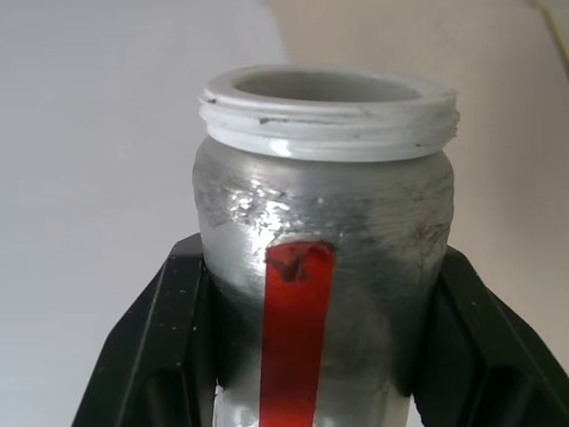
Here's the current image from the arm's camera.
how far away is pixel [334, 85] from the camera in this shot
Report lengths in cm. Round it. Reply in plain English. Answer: About 8 centimeters from the camera.
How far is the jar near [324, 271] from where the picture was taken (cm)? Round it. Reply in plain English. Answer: Somewhere near 6 centimeters.
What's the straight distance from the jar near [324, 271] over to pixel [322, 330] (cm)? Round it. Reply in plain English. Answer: About 1 centimeter, straight-line.
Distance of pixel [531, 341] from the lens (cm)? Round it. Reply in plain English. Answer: It's about 7 centimeters away.
